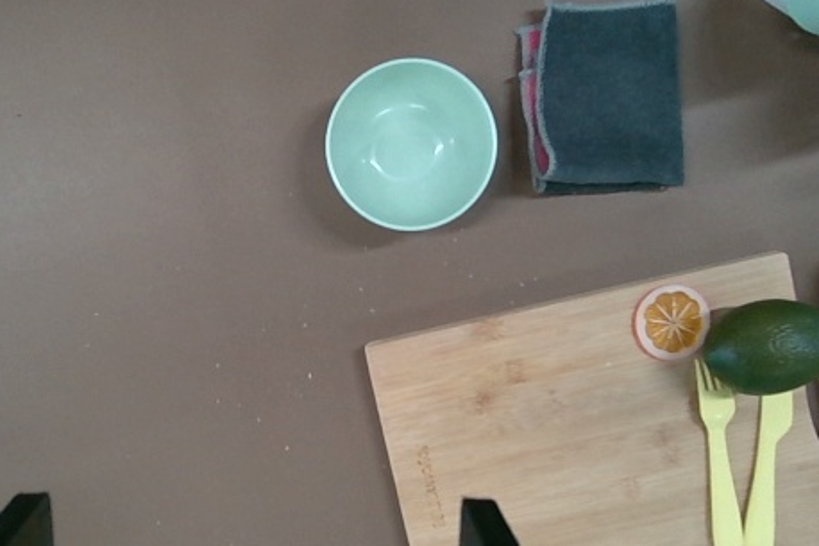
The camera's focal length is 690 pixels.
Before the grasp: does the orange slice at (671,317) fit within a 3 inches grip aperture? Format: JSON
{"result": true}

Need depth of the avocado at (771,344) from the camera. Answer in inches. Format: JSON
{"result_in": 18.4}

